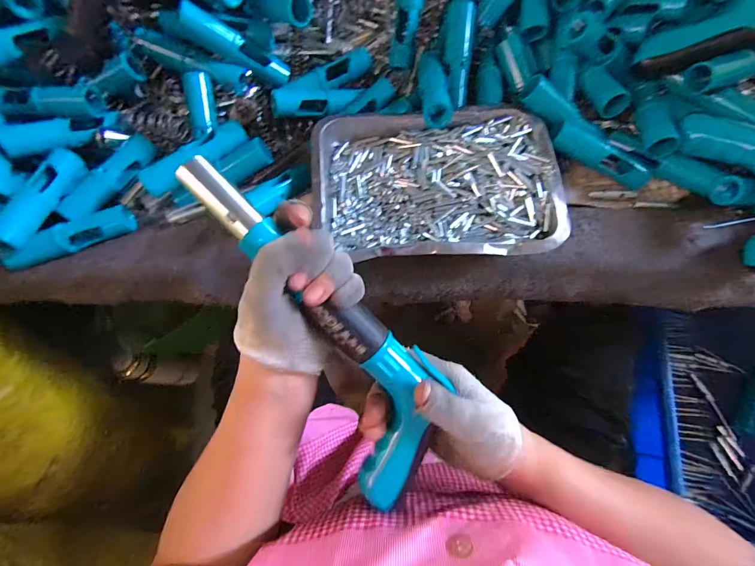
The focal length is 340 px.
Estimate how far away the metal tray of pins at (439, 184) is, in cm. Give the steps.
Edge pixels: (312, 190), (562, 180)
True span ≈ 26.9 cm
Span in pixels = √((562 - 312)² + (190 - 180)²) = 250 px
Depth = focal length · true span / span in pixels = 340 · 26.9 / 250 = 36.6 cm
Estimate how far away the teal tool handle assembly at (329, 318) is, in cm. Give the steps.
Edge pixels: (195, 155), (399, 502)
True span ≈ 28.7 cm
Span in pixels = √((399 - 195)² + (502 - 155)²) = 403 px
Depth = focal length · true span / span in pixels = 340 · 28.7 / 403 = 24.2 cm
